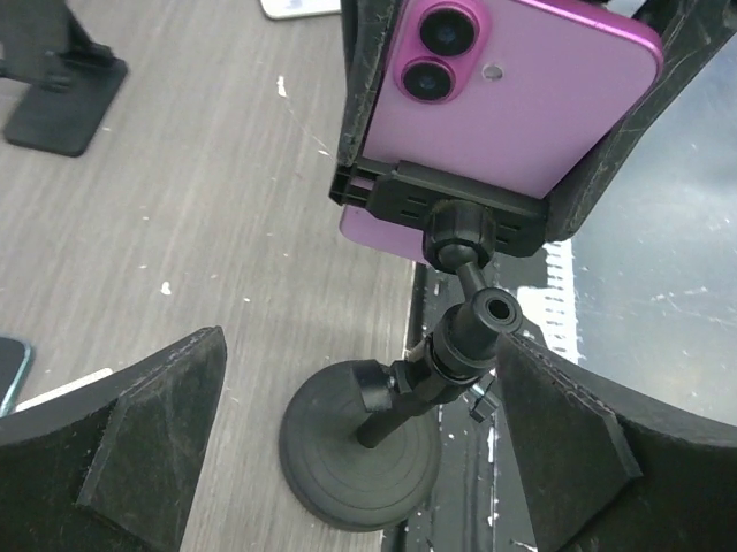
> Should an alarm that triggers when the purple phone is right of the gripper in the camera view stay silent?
no
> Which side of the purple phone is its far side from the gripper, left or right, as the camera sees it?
right
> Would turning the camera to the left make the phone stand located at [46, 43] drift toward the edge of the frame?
no
